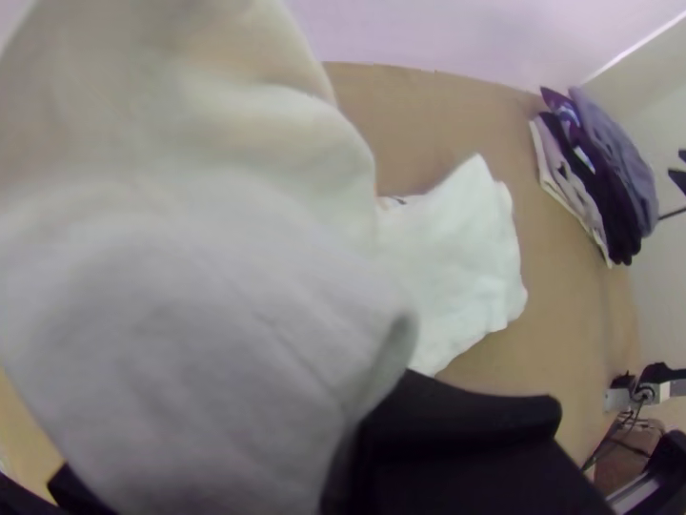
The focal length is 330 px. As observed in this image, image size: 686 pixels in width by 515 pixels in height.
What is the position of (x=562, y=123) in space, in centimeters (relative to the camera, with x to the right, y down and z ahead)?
(37.3, -22.5, 42.9)

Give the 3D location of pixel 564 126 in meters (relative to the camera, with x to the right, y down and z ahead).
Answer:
(0.370, -0.216, 0.422)

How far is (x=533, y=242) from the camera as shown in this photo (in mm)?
441

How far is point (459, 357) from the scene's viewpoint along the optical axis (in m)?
0.327

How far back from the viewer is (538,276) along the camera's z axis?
429 millimetres

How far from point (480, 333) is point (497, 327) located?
3.4 centimetres

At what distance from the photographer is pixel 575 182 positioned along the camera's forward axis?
1.508ft

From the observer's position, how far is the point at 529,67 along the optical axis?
25.94 inches

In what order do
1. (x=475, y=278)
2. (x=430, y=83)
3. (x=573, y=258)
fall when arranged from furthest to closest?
1. (x=573, y=258)
2. (x=430, y=83)
3. (x=475, y=278)

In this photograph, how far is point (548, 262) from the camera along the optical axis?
44.9 cm

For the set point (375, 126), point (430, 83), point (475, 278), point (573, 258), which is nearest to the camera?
point (475, 278)

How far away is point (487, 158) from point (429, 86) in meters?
0.138

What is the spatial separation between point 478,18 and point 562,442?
2.543 feet

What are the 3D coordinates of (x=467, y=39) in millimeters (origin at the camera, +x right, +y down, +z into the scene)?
(263, -446, 533)

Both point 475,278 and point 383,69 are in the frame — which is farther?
point 383,69

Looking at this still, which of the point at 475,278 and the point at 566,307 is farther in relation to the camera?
the point at 566,307

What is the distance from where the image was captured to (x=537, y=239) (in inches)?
17.63

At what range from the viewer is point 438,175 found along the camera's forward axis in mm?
390

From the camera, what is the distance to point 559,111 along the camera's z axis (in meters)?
0.442

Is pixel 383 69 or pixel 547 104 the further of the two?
pixel 547 104

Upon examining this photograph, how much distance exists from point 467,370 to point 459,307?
0.080 metres

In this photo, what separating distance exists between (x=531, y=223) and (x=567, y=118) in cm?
20.1

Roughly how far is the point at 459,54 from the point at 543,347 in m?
0.589
